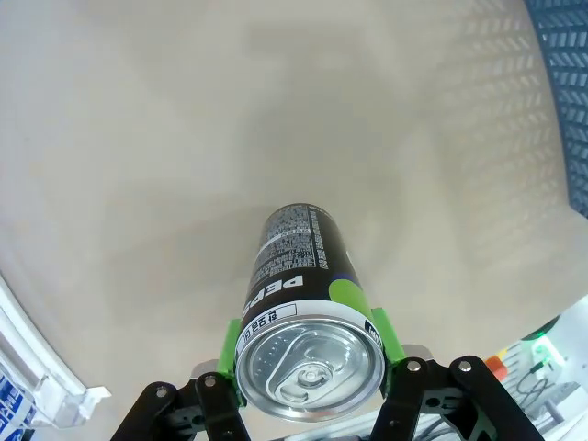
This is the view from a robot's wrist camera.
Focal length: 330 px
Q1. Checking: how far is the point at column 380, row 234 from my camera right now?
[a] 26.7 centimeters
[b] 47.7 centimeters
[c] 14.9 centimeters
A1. a

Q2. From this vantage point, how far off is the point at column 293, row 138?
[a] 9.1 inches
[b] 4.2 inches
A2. a

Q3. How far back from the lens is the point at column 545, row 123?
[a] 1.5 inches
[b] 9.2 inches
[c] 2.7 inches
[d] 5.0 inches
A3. b

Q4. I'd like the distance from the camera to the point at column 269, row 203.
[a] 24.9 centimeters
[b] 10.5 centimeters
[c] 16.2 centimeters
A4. a

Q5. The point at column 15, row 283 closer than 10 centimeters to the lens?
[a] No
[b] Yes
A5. a

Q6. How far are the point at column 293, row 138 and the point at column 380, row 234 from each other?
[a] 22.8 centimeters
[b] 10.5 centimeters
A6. b

